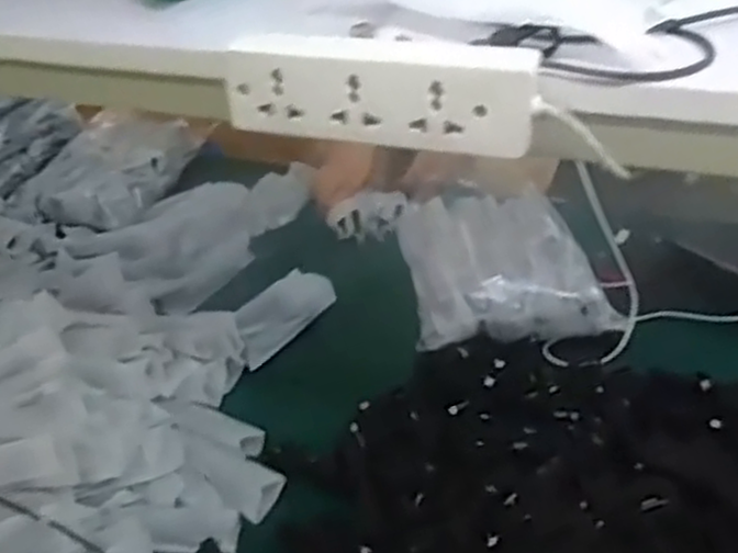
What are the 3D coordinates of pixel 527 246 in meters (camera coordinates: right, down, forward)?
(0.189, -0.039, 1.024)

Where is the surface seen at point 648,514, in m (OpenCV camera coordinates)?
(0.217, 0.187, 0.683)

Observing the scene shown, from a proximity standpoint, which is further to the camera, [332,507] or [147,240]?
[147,240]

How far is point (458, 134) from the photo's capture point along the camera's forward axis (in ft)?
1.412

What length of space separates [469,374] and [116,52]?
21.71 inches

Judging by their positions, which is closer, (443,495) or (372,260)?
(443,495)

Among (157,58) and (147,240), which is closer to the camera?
(157,58)

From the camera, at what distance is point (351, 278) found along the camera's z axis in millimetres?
1140

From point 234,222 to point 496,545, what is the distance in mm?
607

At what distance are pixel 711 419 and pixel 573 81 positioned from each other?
501mm

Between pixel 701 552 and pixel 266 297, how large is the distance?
0.518 m

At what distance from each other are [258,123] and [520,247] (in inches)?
24.07

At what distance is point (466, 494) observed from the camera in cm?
76.1

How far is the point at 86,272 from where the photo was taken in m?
1.033

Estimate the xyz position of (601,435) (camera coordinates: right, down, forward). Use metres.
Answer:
(0.206, 0.142, 0.774)

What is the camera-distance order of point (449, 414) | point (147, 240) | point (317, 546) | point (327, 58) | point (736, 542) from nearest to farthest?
1. point (327, 58)
2. point (736, 542)
3. point (317, 546)
4. point (449, 414)
5. point (147, 240)

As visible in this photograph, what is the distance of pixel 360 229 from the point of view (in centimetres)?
114.2

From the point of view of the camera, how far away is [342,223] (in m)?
1.139

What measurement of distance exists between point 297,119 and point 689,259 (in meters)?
0.713

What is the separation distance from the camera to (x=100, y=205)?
3.768ft

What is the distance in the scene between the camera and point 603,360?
0.936 meters

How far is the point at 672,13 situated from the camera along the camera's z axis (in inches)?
19.03

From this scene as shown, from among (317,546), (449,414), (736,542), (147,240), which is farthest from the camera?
(147,240)
